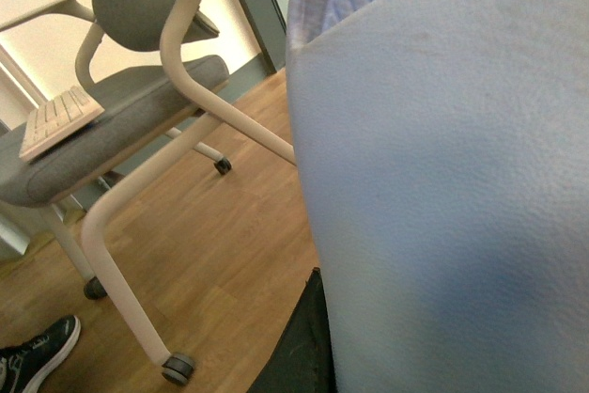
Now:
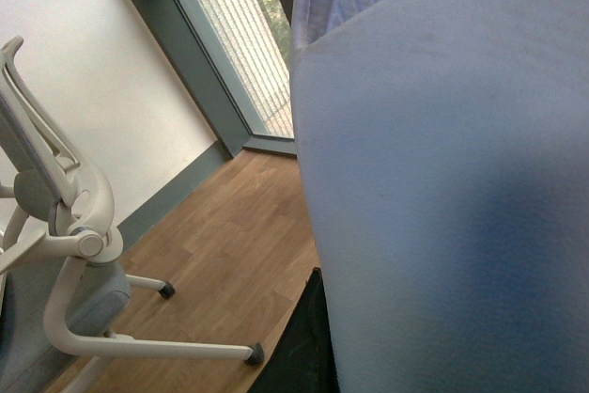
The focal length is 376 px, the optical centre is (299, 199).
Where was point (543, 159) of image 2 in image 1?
out of view
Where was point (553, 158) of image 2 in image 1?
out of view
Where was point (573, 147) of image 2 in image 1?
out of view
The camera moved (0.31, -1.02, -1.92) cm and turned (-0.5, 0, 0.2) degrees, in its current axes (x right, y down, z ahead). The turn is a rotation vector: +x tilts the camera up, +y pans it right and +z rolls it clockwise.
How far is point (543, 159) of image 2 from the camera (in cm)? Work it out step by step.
Same point in image 1: out of view, so can't triangulate
Depth by eye ≈ 7.6 cm
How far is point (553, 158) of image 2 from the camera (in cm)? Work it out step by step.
Same point in image 1: out of view, so can't triangulate
Depth by eye ≈ 7.6 cm
